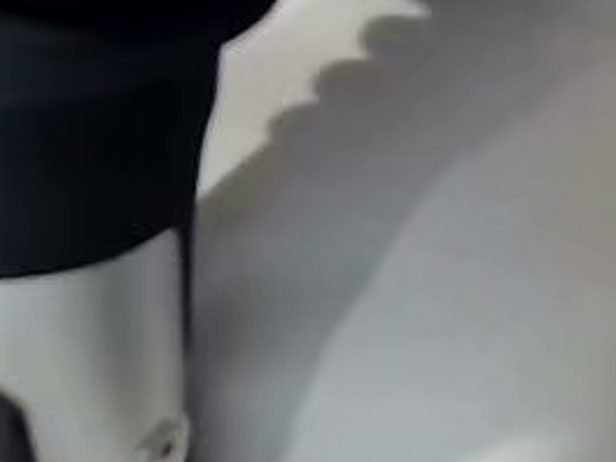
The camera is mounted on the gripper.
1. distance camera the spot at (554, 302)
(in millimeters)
92 mm.
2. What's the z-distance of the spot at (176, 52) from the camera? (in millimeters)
64 mm.
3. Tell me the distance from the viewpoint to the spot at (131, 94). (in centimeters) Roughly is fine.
7 cm.
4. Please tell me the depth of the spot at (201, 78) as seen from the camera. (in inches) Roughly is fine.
3 in.
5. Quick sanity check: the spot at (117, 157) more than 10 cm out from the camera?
No.
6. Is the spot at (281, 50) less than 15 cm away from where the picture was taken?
Yes.
